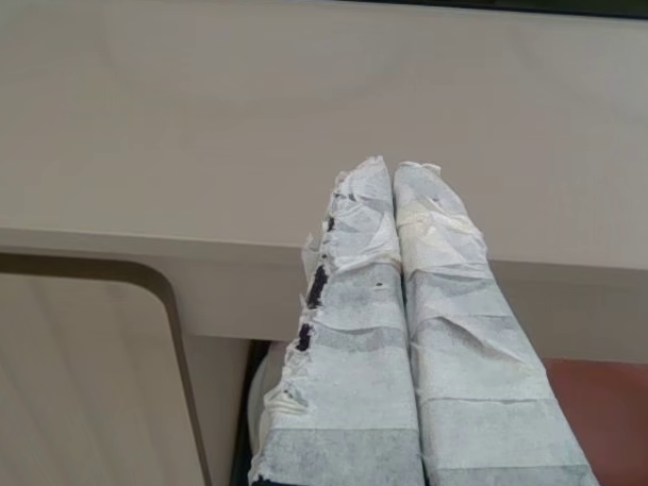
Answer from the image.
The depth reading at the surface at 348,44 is 50.0 cm.
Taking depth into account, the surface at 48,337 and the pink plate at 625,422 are 61.2 cm apart.
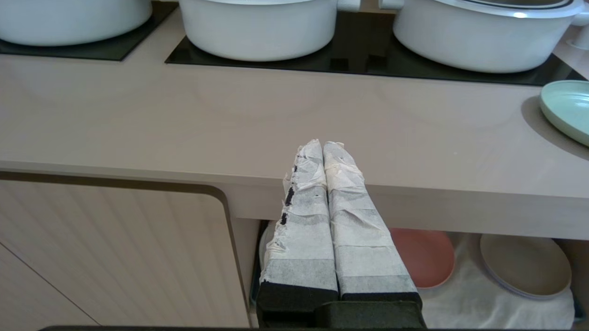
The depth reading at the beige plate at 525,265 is 75.1 cm.
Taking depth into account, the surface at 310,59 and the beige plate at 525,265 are 73.9 cm apart.
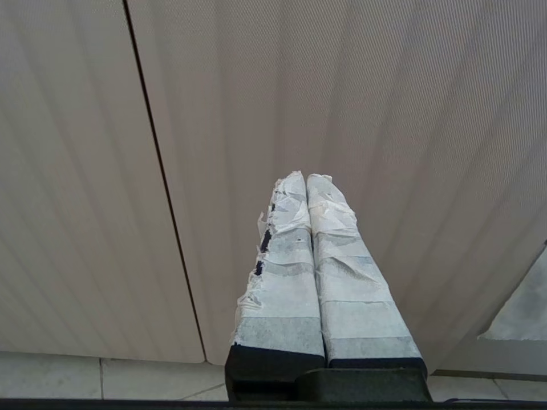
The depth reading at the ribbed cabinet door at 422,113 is 30.6 cm.
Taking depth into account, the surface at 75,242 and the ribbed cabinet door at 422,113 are 39.7 cm apart.
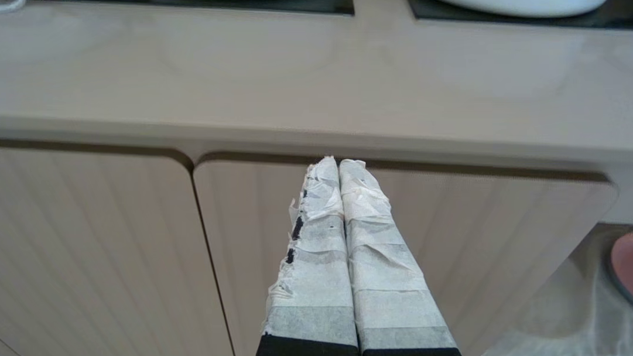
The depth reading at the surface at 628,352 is 70.6 cm.
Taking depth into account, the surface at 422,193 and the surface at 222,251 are 22.9 cm apart.
